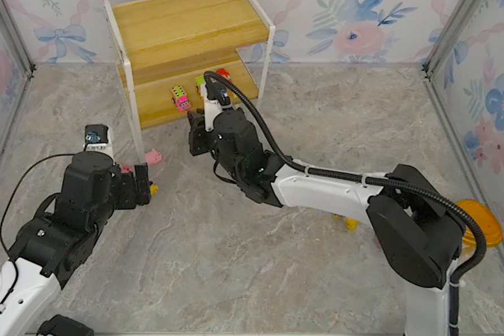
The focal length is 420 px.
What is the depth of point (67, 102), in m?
1.154
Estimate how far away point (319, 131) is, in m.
1.097
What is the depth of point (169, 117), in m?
0.914
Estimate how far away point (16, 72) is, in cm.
123.6
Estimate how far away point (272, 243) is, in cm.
90.5
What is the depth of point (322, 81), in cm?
120.4
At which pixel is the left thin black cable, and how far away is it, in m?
(16, 270), 0.497 m
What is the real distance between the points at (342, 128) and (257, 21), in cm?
42.0
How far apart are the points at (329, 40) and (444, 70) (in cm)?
34.9
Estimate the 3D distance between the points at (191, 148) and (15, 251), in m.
0.370
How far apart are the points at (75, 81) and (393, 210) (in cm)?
93.2
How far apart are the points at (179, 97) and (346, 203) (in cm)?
45.3
